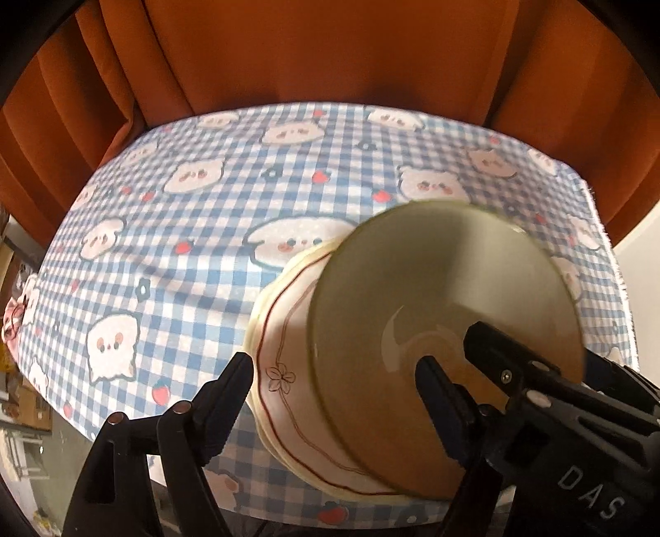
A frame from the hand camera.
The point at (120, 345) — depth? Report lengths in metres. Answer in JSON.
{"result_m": 0.200}
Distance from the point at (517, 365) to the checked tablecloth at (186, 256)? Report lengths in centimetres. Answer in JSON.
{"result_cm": 28.9}
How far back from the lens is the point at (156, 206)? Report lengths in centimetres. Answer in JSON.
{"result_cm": 28.2}
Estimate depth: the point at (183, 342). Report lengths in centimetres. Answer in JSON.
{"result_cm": 20.6}
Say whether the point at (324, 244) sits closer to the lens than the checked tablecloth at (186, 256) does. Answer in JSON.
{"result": true}
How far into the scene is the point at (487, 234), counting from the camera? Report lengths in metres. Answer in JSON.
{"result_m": 0.107}
